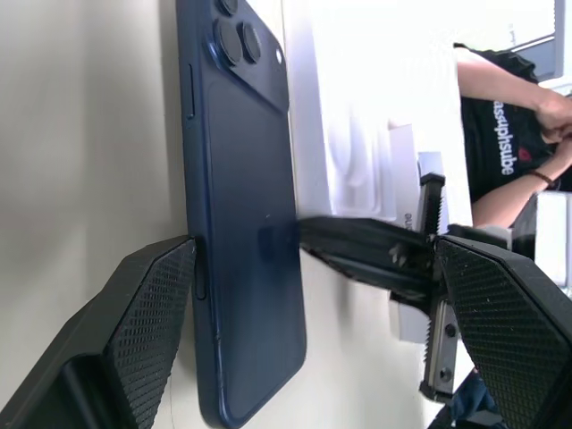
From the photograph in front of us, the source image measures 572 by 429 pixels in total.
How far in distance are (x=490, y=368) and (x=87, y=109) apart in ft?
0.394

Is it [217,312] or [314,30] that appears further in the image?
[314,30]

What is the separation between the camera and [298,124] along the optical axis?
18.6 centimetres

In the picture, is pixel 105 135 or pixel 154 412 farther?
pixel 105 135

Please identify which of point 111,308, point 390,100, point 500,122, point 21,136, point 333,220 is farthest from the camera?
point 500,122

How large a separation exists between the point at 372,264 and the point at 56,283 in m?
0.134

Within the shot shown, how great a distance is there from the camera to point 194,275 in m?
0.102

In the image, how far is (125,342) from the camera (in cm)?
6.1

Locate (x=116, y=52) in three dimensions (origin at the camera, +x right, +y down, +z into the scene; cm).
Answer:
(-5.1, -5.0, 10.6)

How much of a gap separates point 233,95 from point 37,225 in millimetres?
72

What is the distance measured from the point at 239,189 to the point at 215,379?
59 mm

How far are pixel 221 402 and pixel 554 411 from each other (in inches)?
3.10

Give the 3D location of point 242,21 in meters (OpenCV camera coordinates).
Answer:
(-0.016, -0.075, 0.134)

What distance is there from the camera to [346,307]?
0.702 ft

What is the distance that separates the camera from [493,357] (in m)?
0.074

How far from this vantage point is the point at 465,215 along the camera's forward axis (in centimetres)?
53.4

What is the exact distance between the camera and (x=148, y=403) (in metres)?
0.068

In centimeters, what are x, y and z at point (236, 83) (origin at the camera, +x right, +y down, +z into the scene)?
(-1.7, -4.8, 12.6)

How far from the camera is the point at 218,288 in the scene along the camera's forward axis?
10.2cm

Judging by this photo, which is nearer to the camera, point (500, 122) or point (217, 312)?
point (217, 312)

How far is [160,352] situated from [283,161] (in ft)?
0.333

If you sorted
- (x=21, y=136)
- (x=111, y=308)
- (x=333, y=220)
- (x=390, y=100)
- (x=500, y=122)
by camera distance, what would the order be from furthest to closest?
1. (x=500, y=122)
2. (x=390, y=100)
3. (x=333, y=220)
4. (x=21, y=136)
5. (x=111, y=308)

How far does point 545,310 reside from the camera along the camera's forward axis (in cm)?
6.2
